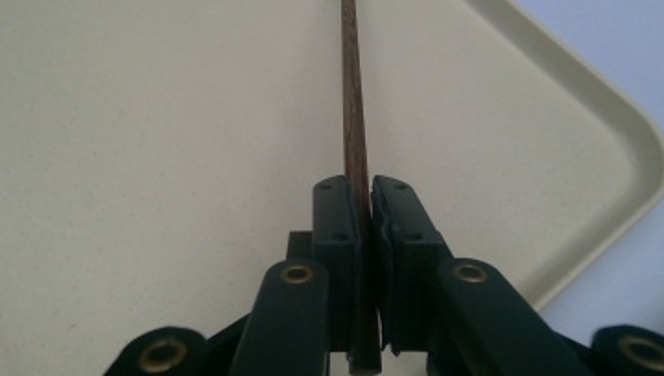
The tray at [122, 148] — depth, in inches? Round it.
Looks like 6 in.
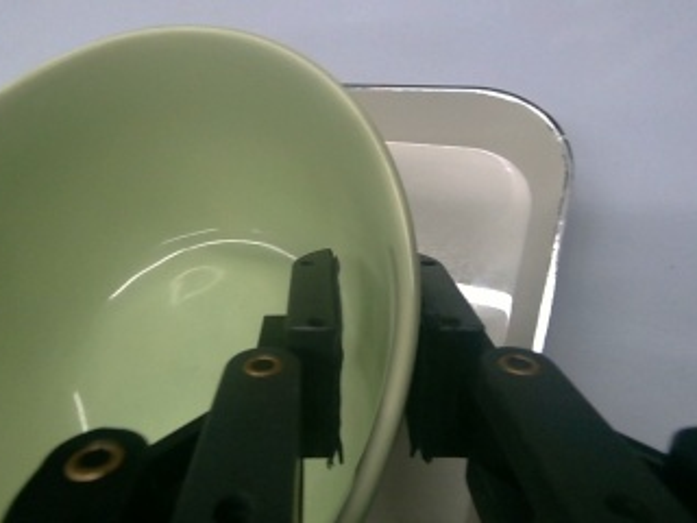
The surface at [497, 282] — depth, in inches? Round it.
Looks like 5 in.
